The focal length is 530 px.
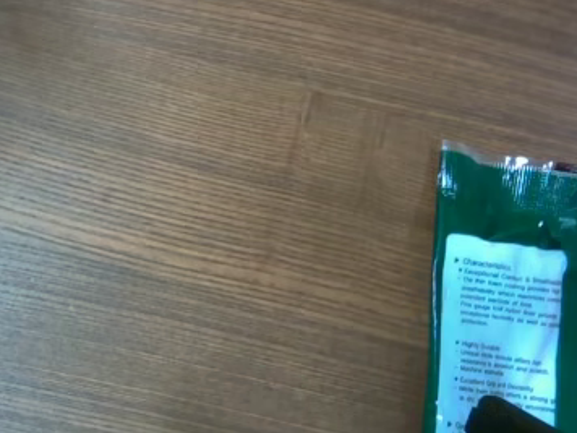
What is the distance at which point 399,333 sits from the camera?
0.24 m

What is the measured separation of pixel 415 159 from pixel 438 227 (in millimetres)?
34

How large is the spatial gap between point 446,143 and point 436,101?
21mm

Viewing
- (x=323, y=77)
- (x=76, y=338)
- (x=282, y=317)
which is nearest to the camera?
(x=76, y=338)

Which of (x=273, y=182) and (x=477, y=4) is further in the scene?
(x=477, y=4)

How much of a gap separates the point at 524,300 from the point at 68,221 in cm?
20.3

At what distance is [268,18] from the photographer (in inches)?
10.11

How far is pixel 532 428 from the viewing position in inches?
3.41

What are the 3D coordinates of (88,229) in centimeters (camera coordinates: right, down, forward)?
(-8.8, 0.6, 22.2)

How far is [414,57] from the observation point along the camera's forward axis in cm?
26.9

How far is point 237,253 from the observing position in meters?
0.23

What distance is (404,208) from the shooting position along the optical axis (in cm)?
25.4

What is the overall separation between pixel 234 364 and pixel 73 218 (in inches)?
3.76

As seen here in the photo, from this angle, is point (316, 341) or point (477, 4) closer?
point (316, 341)

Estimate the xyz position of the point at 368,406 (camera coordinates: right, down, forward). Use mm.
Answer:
(34, 83, 235)

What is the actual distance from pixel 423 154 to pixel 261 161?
0.251 ft

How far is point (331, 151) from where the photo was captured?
0.826 feet

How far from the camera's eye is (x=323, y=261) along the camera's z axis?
24.2cm

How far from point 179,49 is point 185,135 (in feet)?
0.14

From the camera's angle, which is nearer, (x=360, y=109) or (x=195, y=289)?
(x=195, y=289)

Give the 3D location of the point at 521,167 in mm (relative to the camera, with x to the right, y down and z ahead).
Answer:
(107, -22, 268)

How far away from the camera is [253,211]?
0.24m

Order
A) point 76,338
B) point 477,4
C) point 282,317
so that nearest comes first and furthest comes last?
point 76,338
point 282,317
point 477,4
